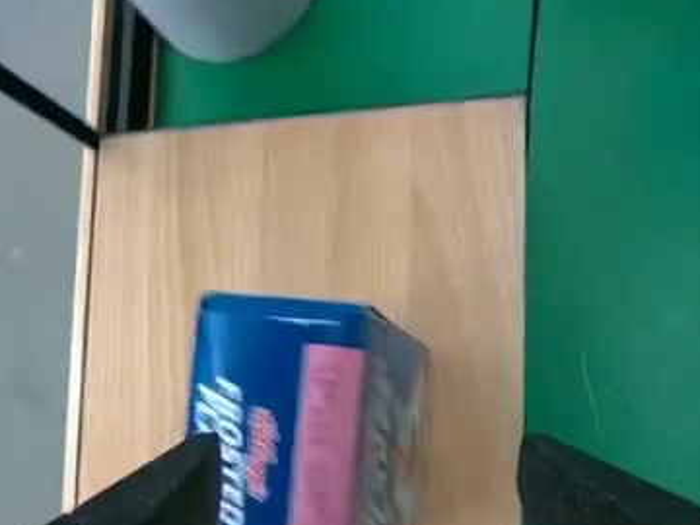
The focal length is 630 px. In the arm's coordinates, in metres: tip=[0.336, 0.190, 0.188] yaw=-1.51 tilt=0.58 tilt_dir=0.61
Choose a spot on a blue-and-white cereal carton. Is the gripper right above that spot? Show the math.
Blue-and-white cereal carton: at (310, 461)
Spot straight below the gripper: (462, 445)
Gap right in the image: about -0.018 m
Gap up in the image: about -0.001 m
Image right, in the arm's axes = (cos(yaw), sin(yaw)) = (cos(-1.51), sin(-1.51)) = (0.061, -0.998)
Image up, in the arm's axes = (-sin(yaw), cos(yaw)) = (0.998, 0.061)
Move = gap right * image right + gap up * image up = -0.018 * (0.061, -0.998) + (-0.001) * (0.998, 0.061) = (-0.002, 0.018) m
Target = tip + move = (0.336, 0.190) + (-0.002, 0.018) = (0.334, 0.208) m
Length of the move = sqrt((-0.002)^2 + 0.018^2) = 0.018 m
Lined up (within 0.02 m)? 0.018 < 0.02, so yes
